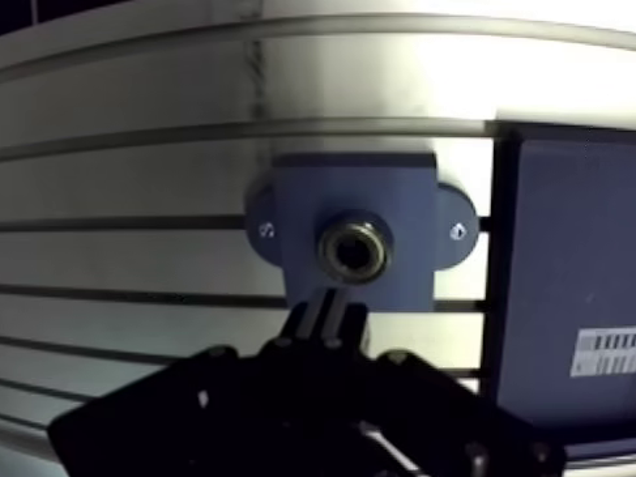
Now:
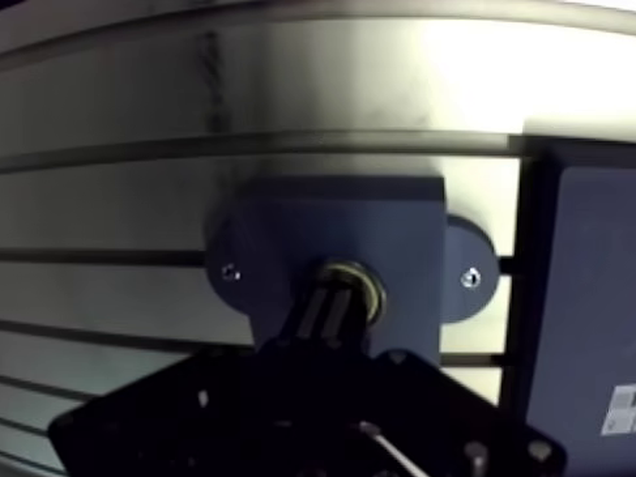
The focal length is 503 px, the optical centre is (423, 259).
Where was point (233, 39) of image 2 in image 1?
[273, 47]
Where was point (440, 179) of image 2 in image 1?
[433, 155]
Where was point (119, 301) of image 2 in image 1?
[162, 261]
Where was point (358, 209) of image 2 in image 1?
[371, 175]
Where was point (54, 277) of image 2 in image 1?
[102, 243]
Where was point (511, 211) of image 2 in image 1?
[487, 179]
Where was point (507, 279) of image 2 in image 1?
[485, 235]
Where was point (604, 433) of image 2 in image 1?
[573, 374]
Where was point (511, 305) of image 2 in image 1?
[489, 257]
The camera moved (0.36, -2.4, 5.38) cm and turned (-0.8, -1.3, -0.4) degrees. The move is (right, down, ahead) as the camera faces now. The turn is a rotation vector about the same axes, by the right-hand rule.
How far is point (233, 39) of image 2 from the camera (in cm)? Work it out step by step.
Same point in image 1: (273, 47)
Lens distortion: too large to triangulate
Depth by eye ≈ 15.8 cm
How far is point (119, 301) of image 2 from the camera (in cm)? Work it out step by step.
Same point in image 1: (162, 261)
Lens distortion: too large to triangulate
Depth by eye ≈ 21.3 cm
